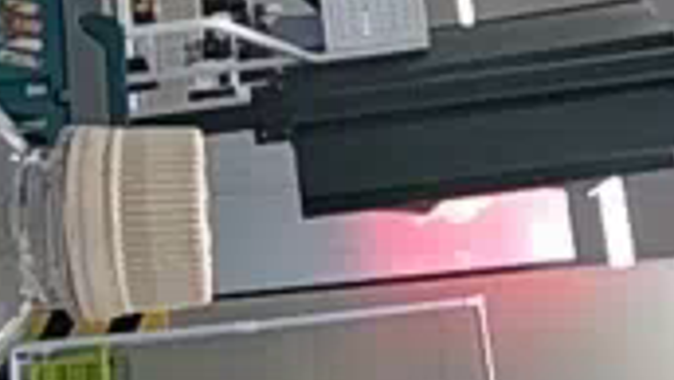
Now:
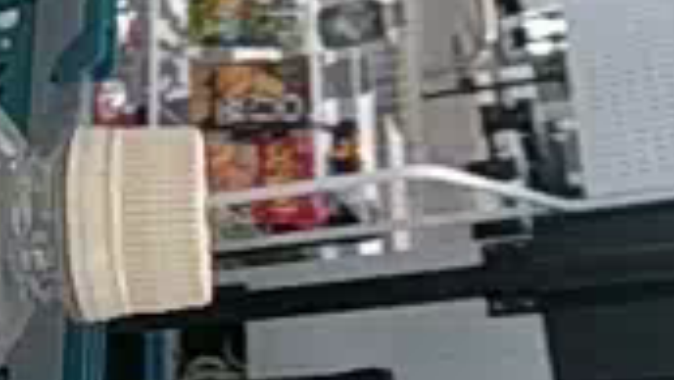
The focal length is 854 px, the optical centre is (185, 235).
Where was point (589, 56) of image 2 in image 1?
out of view
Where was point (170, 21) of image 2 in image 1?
out of view
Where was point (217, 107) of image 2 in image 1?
out of view
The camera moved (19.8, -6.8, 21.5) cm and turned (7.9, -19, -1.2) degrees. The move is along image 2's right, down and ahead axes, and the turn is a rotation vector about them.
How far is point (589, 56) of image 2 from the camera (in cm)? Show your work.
In image 1: out of view, so can't triangulate
Depth ≈ 133.7 cm
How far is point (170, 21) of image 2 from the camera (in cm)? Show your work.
In image 1: out of view, so can't triangulate
Depth ≈ 156.0 cm
